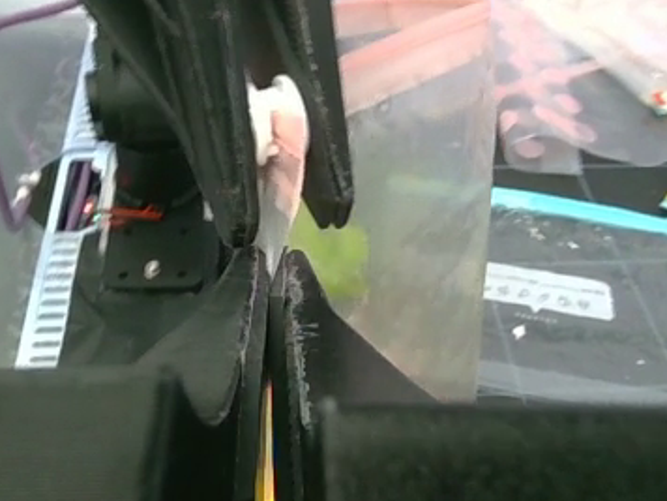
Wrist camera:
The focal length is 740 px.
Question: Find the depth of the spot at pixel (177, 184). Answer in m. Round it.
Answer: 0.52

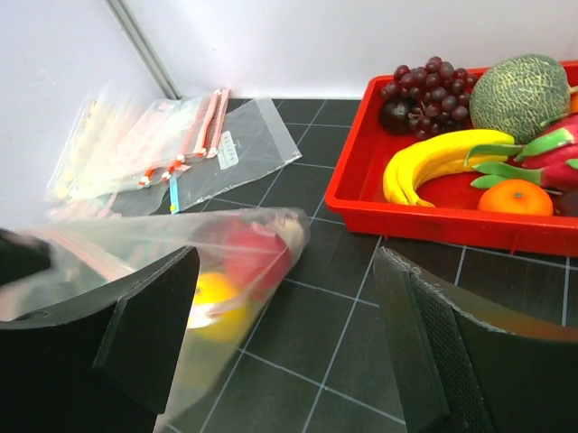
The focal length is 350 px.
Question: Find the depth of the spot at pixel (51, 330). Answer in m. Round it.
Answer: 0.06

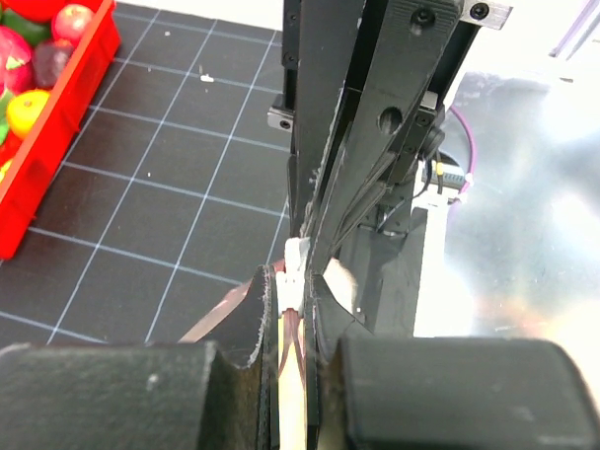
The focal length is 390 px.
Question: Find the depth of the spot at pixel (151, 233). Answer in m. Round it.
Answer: 0.50

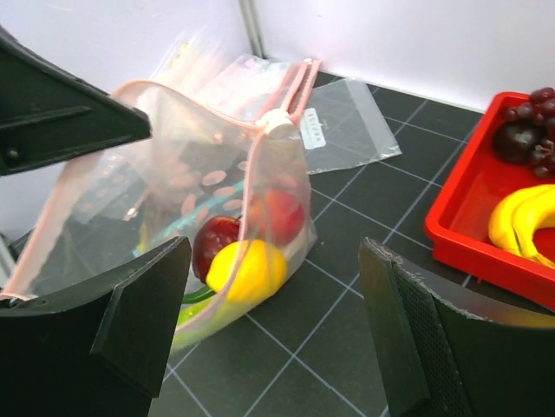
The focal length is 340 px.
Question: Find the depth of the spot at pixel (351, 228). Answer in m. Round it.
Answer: 0.49

